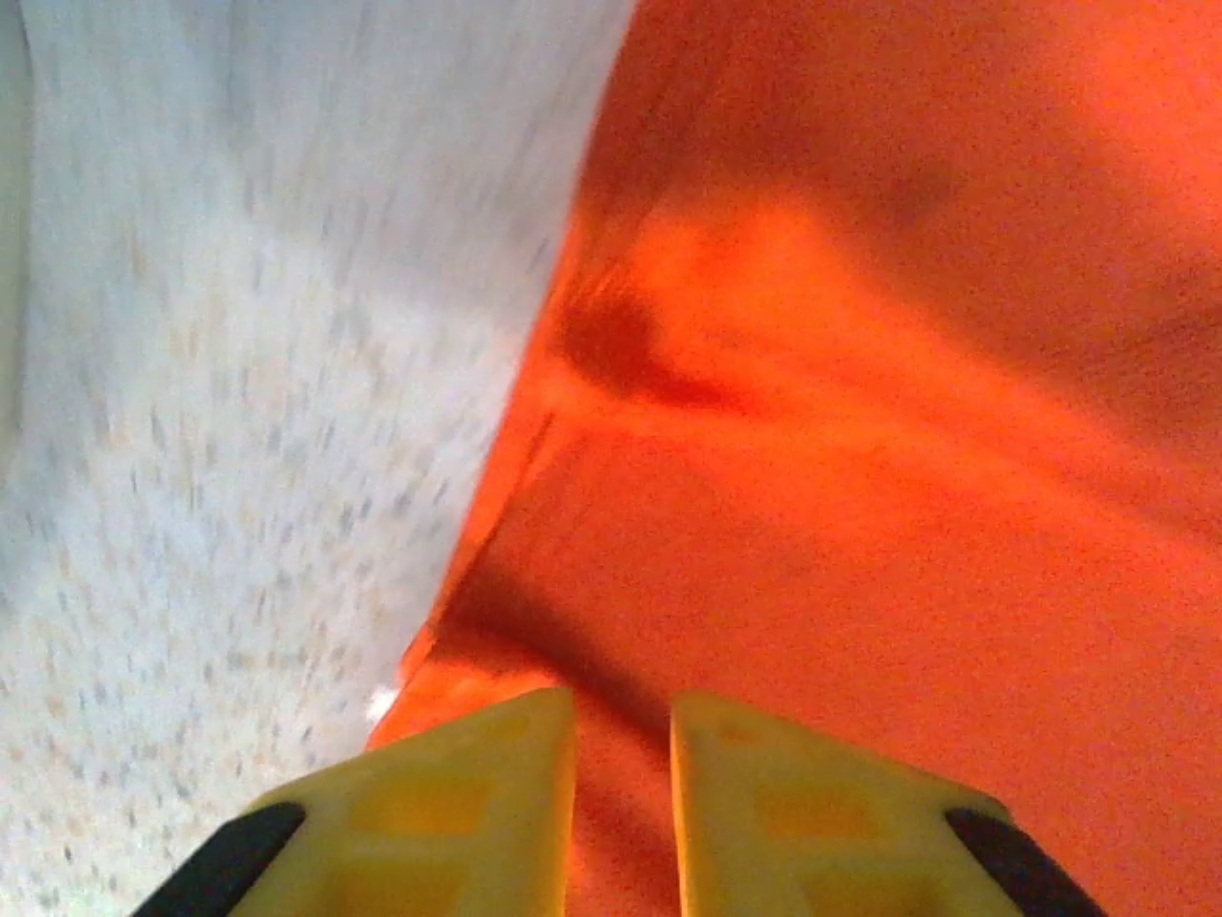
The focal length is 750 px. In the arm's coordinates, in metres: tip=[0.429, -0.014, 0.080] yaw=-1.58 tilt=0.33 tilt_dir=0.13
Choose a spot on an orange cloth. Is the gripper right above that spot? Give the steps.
Orange cloth: at (854, 457)
Where the gripper would land: (637, 583)
Offset right in the picture ≈ 0.042 m
Offset up in the picture ≈ 0.026 m
Picture right, in the arm's axes = (cos(yaw), sin(yaw)) = (cos(-1.58), sin(-1.58)) = (-0.009, -1.000)
Picture up, in the arm's axes = (-sin(yaw), cos(yaw)) = (1.000, -0.009)
Move = offset right * picture right + offset up * picture up = 0.042 * (-0.009, -1.000) + 0.026 * (1.000, -0.009) = (0.026, -0.042) m
Goal = tip + move = (0.429, -0.014) + (0.026, -0.042) = (0.455, -0.056) m
Distance to move = sqrt(0.026^2 + (-0.042)^2) = 0.049 m
Lined up (within 0.02 m)? 0.049 >= 0.02, so no
